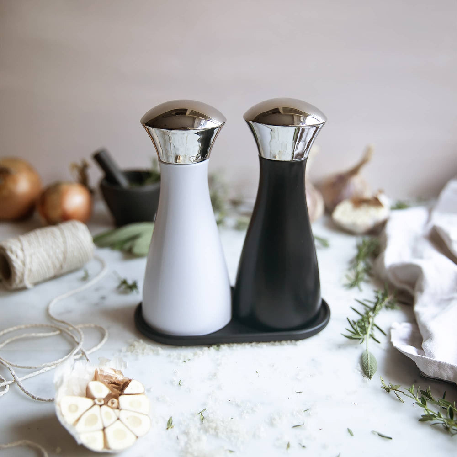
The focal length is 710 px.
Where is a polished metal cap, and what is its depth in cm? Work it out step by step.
Pixel: (183, 130)
Endpoints: (146, 131), (220, 129)
Span in pixels = sqrt((220 - 146)^2 + (131 - 129)^2) = 74 px
Real span: about 5.3 cm
Depth = focal length * real span / span in pixels = 710 * 5.3 / 74 = 50.9 cm
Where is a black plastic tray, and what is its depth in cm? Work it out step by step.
Pixel: (235, 331)
Endpoints: (143, 334), (325, 326)
Span in pixels = sqrt((325 - 143)^2 + (334 - 326)^2) = 182 px
Real span: about 14.7 cm
Depth = focal length * real span / span in pixels = 710 * 14.7 / 182 = 57.3 cm
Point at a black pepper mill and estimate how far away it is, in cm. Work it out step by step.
Pixel: (280, 222)
Endpoints: (275, 328), (286, 98)
Span in pixels = sqrt((286 - 275)^2 + (328 - 98)^2) = 230 px
Real span: about 17.8 cm
Depth = focal length * real span / span in pixels = 710 * 17.8 / 230 = 54.9 cm
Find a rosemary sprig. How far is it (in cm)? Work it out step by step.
Pixel: (369, 326)
Endpoints: (363, 373), (377, 290)
Span in pixels = sqrt((377 - 363)^2 + (373 - 290)^2) = 84 px
Real span: about 7.0 cm
Depth = focal length * real span / span in pixels = 710 * 7.0 / 84 = 59.2 cm
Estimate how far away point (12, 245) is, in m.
0.643
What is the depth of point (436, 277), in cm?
61.5
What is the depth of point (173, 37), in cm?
79.1
